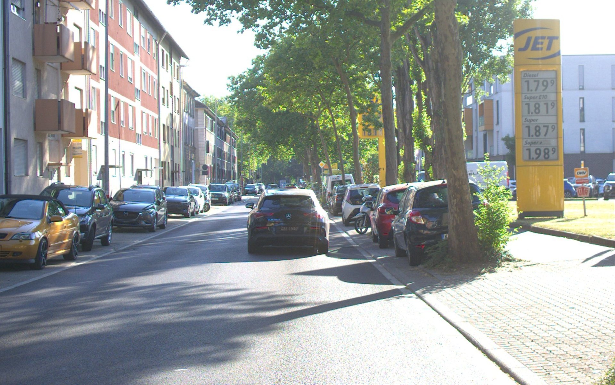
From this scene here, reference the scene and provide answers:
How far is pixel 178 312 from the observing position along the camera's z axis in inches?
500

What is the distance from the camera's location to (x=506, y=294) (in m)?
14.4

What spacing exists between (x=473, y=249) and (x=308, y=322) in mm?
6808

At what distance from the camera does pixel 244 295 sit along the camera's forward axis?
1462cm

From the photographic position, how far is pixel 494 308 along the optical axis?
13117mm

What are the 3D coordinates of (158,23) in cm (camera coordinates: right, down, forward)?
(-983, -1096, 7355)

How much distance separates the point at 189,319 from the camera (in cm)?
1205

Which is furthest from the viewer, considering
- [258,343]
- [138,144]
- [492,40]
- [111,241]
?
[138,144]

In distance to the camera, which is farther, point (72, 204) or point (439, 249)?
point (72, 204)

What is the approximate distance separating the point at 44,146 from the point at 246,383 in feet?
107

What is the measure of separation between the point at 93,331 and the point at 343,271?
336 inches

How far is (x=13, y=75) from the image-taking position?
35.4 m

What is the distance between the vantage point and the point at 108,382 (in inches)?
328

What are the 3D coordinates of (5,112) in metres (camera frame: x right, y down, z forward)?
(-9.42, -2.39, 34.50)

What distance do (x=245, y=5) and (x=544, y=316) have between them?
19364 mm

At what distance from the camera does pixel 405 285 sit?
16.8 metres

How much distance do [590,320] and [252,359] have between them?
3.95 metres

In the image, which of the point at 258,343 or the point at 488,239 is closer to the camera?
the point at 258,343

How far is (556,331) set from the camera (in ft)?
35.7

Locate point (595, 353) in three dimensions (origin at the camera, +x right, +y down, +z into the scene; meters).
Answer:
(2.49, 1.40, 9.44)

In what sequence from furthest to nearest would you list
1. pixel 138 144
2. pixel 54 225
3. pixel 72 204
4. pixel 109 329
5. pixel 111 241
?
pixel 138 144, pixel 111 241, pixel 72 204, pixel 54 225, pixel 109 329

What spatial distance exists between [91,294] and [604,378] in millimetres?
8973
